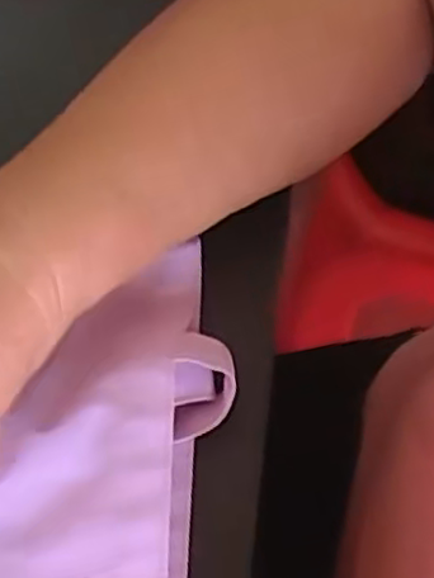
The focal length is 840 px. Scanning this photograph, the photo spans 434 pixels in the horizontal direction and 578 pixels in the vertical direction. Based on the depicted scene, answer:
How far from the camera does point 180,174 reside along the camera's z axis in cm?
27.9

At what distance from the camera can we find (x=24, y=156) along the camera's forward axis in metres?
0.278

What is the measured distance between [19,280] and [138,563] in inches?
3.59

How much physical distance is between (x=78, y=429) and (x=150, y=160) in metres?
0.090

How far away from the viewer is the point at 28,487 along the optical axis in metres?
0.265

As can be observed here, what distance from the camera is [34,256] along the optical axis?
0.256 meters

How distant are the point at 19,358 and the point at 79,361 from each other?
1.41 inches

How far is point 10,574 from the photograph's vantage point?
9.97 inches

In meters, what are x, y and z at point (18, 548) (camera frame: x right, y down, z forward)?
(-0.060, 0.078, 0.257)

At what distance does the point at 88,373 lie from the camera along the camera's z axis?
11.04 inches

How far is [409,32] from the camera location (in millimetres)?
309

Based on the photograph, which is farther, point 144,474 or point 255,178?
point 255,178

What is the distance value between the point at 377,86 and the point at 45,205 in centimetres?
13.2

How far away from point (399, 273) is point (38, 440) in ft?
1.559

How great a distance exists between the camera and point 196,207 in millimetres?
292

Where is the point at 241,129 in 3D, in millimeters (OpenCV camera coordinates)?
(8, -54, 283)

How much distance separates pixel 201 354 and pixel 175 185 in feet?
0.186

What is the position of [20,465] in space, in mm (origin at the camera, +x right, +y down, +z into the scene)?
(-62, 56, 269)

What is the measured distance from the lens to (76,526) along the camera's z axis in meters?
0.259
